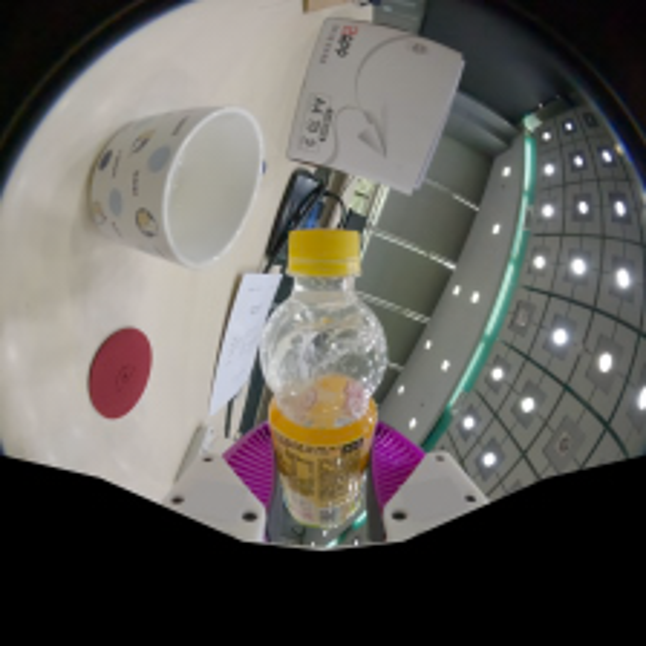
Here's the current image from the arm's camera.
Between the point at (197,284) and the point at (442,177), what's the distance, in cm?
Roughly 534.3 cm.
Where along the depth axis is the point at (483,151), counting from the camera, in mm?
Roughly 3381 mm.
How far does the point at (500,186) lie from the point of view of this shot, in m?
Roughly 3.187 m.
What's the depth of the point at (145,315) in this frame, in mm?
Roughly 189 mm.
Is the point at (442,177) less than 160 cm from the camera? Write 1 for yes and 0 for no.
0
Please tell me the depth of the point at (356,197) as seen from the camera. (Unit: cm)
Roughly 451.6 cm.
